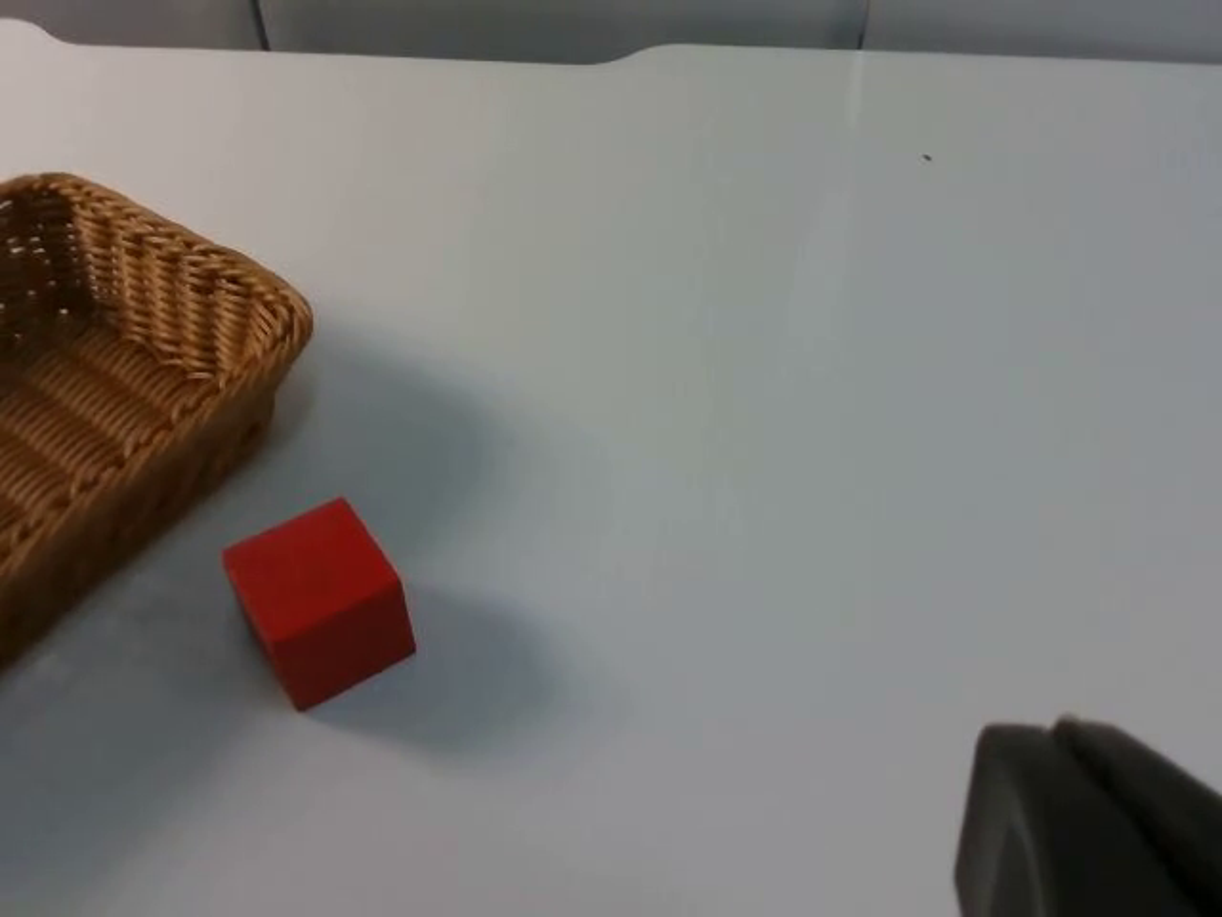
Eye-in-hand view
Could a parallel gripper set to 5 inches close around the red cube?
(A) No
(B) Yes
Answer: B
The red cube — depth?
(A) 16.3 inches
(B) 25.7 inches
Answer: A
depth from camera for the basket
(A) 43.9 inches
(B) 86.5 inches
(C) 22.2 inches
Answer: C
